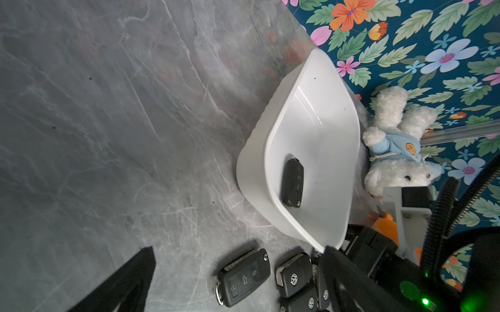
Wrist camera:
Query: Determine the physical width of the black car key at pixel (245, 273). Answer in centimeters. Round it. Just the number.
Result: 4
